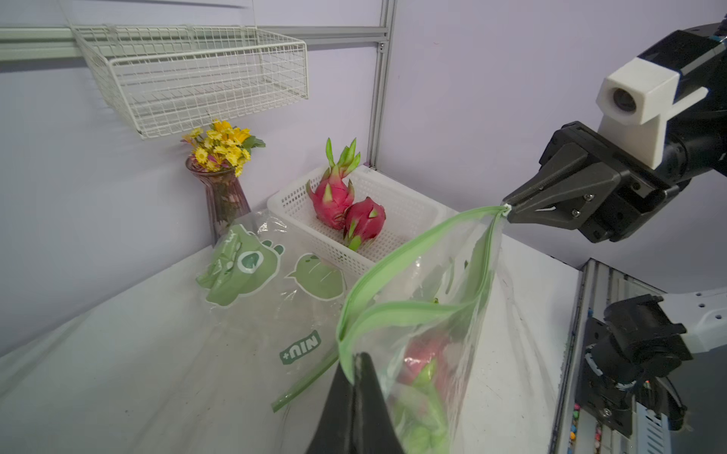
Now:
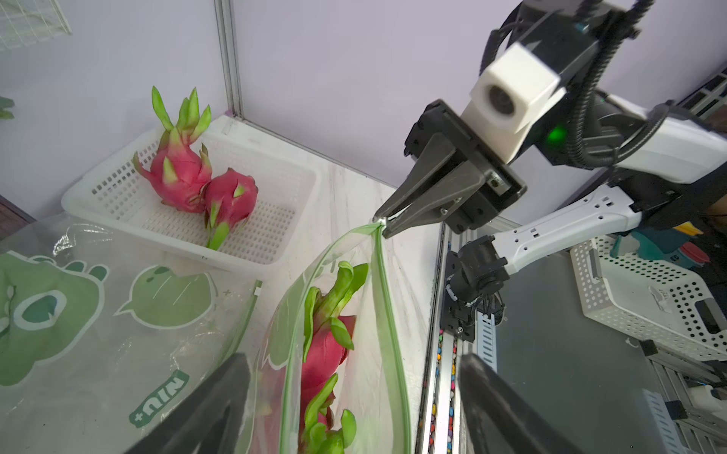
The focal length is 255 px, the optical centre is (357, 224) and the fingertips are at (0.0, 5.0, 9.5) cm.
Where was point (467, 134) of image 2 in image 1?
[604, 145]
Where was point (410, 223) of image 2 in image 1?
[535, 211]
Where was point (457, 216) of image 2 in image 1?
[592, 222]
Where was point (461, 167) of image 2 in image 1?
[592, 167]
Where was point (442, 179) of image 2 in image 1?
[571, 176]
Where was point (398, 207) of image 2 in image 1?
[525, 198]
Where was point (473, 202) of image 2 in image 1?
[610, 207]
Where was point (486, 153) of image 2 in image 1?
[627, 160]
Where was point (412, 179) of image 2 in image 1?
[540, 176]
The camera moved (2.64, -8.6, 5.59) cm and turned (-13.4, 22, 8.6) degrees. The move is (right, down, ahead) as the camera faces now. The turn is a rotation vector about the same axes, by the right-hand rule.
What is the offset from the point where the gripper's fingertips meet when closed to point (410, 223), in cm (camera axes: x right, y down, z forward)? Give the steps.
Same point in image 1: (535, 211)
Lens distortion: small
Corrected for the turn = (535, 211) rotated by (13.4, -22, -8.6) degrees = (413, 139)
Parallax in y = 139 − 223 = -84 px
Pixels from centre = 139 − 224 = -85 px
Depth = (focal length × move down − pixels from centre × move ahead) / parallax = (255 × (-8.6) − (-85) × 5.59) / (-84) = (-2193 − (-475.15)) / (-84) = -1717.85 / (-84) = 20.5 cm
Right of the camera = (x − centre x) × depth / focal length = (410 − 357) × 20.5 / 255 = 4.3 cm
Down from the camera = (y − centre y) × depth / focal length = (223 − 224) × 20.5 / 255 = -0.1 cm
Offset = (right, down, depth) − fingertips = (4.3, -0.1, 20.5) − (0.0, 5.0, 9.5) = (4.3, -5.1, 11.0) cm
Would the fingertips close on that exact spot? no
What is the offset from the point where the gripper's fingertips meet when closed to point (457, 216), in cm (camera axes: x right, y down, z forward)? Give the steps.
Same point in image 1: (592, 222)
Lens distortion: small
Corrected for the turn = (592, 222) rotated by (13.4, -22, -8.6) degrees = (452, 145)
Parallax in y = 145 − 216 = -71 px
Pixels from centre = 145 − 224 = -79 px
Depth = (focal length × move down − pixels from centre × move ahead) / parallax = (255 × (-8.6) − (-79) × 5.59) / (-71) = (-2193 − (-441.61)) / (-71) = -1751.39 / (-71) = 24.7 cm
Right of the camera = (x − centre x) × depth / focal length = (457 − 357) × 24.7 / 255 = 9.7 cm
Down from the camera = (y − centre y) × depth / focal length = (216 − 224) × 24.7 / 255 = -0.8 cm
Offset = (right, down, depth) − fingertips = (9.7, -0.8, 24.7) − (0.0, 5.0, 9.5) = (9.7, -5.8, 15.2) cm
Would the fingertips close on that exact spot? no
